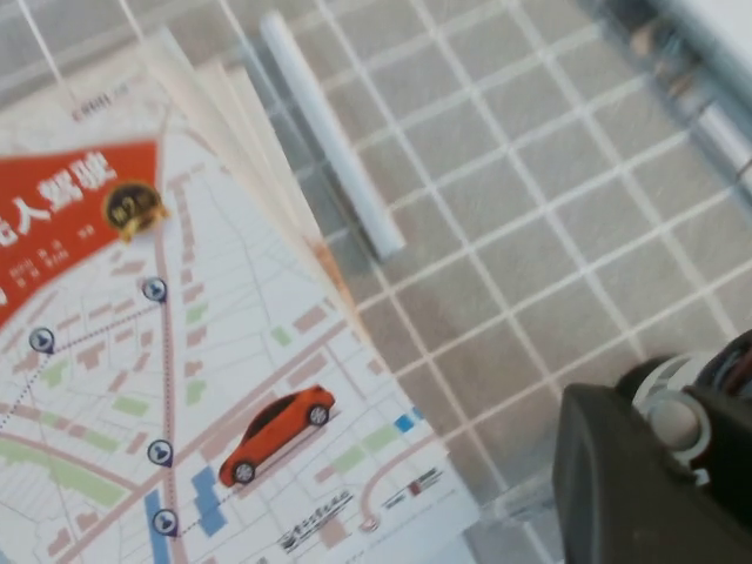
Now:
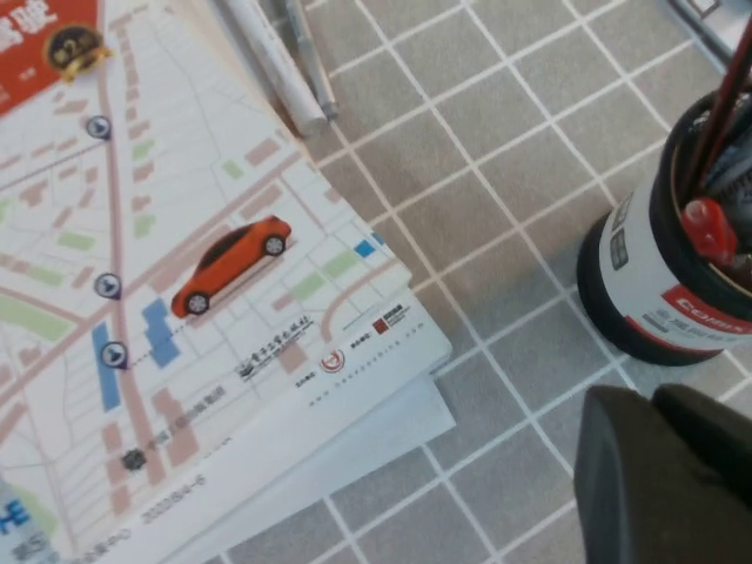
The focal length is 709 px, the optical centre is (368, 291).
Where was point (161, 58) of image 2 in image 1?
[215, 219]
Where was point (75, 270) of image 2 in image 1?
[130, 436]
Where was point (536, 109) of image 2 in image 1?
[572, 258]
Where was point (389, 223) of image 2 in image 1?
[425, 369]
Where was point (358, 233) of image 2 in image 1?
[399, 407]
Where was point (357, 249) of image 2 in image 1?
[397, 424]
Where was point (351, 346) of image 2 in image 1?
[387, 509]
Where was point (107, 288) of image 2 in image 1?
[159, 455]
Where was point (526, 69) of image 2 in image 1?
[565, 216]
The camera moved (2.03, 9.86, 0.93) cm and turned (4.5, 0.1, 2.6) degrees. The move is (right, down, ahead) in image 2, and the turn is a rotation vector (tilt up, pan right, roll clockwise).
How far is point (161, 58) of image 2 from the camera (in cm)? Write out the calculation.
In image 1: (215, 219)
Lens distortion: small
Without the rotation = (215, 219) rotated by (-4.5, -0.1, -2.6) degrees = (213, 282)
Shift in y = 282 − 58 = 224 px
Pixels from centre = 282 − 291 = -9 px
Depth = (focal length × move down − pixels from centre × move ahead) / shift = (709 × 9.86 − (-9) × 0.93) / 224 = (6990.74 − (-8.37)) / 224 = 6999.11 / 224 = 31.2 cm
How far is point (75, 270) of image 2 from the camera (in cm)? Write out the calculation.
In image 1: (130, 436)
Lens distortion: small
Without the rotation = (130, 436) rotated by (-4.5, -0.1, -2.6) degrees = (132, 506)
Shift in y = 506 − 270 = 236 px
Pixels from centre = 506 − 291 = 215 px
Depth = (focal length × move down − pixels from centre × move ahead) / shift = (709 × 9.86 − 215 × 0.93) / 236 = (6990.74 − 199.95) / 236 = 6790.79 / 236 = 28.8 cm
